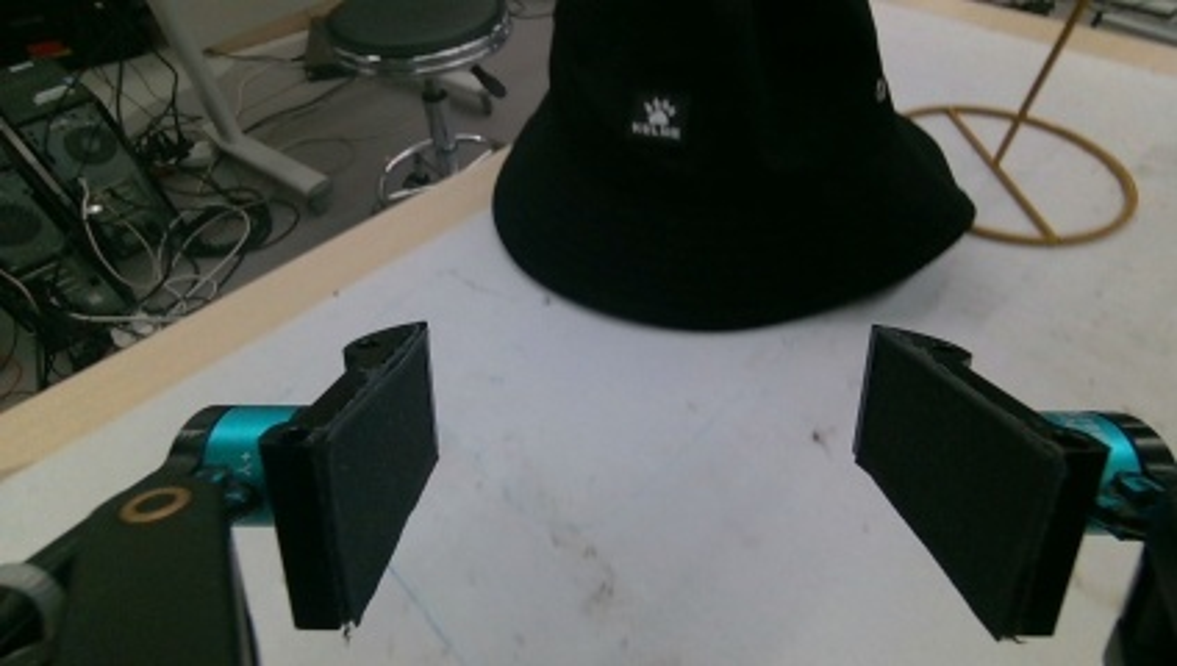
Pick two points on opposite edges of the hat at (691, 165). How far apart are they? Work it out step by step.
Physical size ≈ 26.5 cm
Endpoints: (506, 165), (947, 165)
Size in the image = 947 - 506 = 441 px
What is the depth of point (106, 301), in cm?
118.0
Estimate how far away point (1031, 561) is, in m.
0.068
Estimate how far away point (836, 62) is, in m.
0.282
